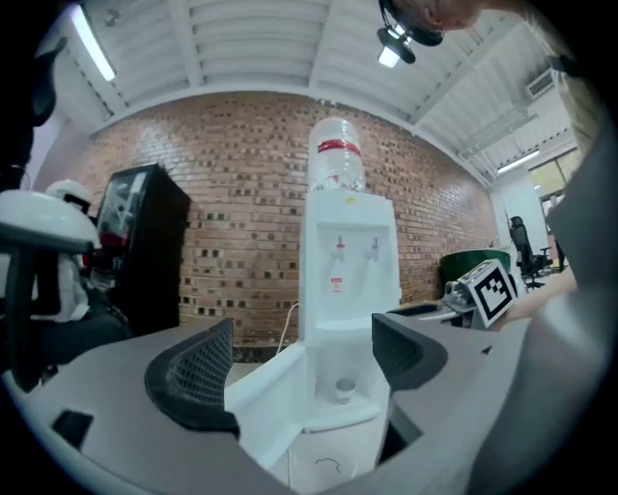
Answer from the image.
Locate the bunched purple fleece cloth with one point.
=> Not in frame
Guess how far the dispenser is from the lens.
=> 417 millimeters
